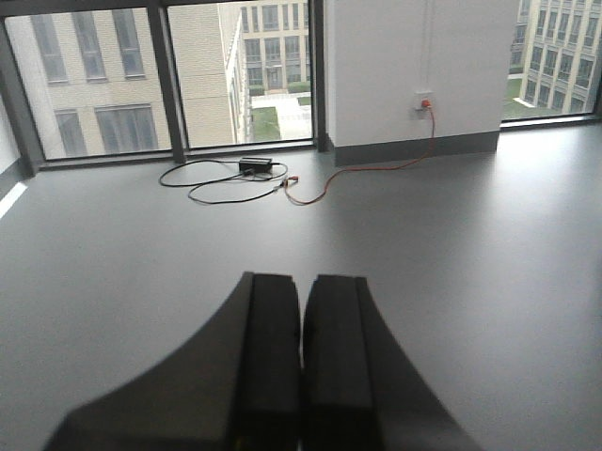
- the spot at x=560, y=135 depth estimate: 2.71 meters
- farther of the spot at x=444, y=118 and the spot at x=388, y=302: the spot at x=444, y=118
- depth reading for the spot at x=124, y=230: 2.02 meters
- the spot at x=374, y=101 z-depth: 2.41 meters
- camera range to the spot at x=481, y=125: 2.52 meters
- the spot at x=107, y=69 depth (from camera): 2.58 meters
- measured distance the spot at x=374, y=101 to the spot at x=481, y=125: 0.61 meters
